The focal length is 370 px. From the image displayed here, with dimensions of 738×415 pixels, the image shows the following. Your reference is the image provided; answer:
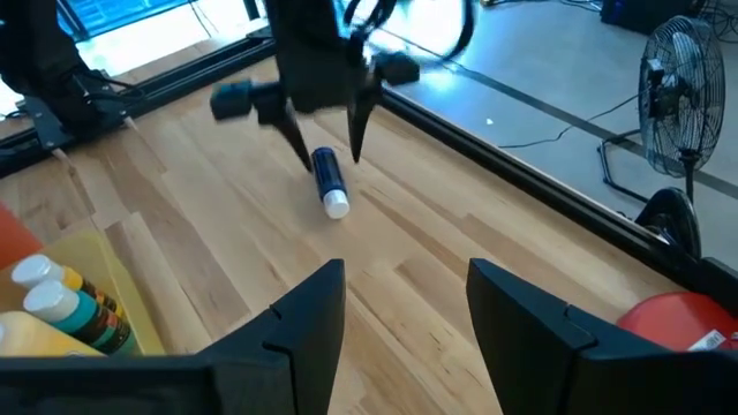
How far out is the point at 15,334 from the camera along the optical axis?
0.222 m

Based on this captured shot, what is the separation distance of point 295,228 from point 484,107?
175.0 cm

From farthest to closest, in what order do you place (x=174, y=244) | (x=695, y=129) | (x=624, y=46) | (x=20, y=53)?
1. (x=624, y=46)
2. (x=695, y=129)
3. (x=20, y=53)
4. (x=174, y=244)

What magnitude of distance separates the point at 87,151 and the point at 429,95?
1764mm

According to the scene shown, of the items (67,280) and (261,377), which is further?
(67,280)

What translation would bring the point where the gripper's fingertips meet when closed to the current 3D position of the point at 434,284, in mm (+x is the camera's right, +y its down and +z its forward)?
(47, 59, 265)

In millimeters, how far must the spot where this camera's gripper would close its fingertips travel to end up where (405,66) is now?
261

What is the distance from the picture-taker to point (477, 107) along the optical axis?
1.965 metres

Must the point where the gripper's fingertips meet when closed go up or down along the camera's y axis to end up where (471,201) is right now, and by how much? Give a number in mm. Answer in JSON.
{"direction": "up", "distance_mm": 26}

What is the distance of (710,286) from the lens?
0.312 meters

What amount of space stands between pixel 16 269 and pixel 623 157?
193.2cm

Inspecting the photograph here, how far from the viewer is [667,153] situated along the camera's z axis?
130.8 cm

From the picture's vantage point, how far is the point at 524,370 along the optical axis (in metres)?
0.073

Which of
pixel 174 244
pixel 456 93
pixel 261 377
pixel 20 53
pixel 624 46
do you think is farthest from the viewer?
pixel 624 46

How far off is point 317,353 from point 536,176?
423 millimetres

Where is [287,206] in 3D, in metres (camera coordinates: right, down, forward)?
(-0.110, 0.000, 0.460)

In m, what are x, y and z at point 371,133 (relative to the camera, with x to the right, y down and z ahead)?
(-0.007, -0.107, 0.539)

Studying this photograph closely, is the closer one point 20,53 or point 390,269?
point 390,269

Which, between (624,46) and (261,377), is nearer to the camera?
(261,377)

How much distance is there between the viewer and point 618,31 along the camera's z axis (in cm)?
234.5

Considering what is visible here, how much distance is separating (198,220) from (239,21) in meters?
2.978

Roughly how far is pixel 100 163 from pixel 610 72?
2.393 meters

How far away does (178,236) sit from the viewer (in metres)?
0.444

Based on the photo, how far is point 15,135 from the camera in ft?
1.910

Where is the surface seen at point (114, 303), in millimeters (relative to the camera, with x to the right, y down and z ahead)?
(-249, 92, 350)

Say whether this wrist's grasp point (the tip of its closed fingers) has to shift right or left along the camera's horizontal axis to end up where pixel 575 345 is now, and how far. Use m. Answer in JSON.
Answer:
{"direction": "right", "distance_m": 0.021}

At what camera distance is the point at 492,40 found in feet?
7.934
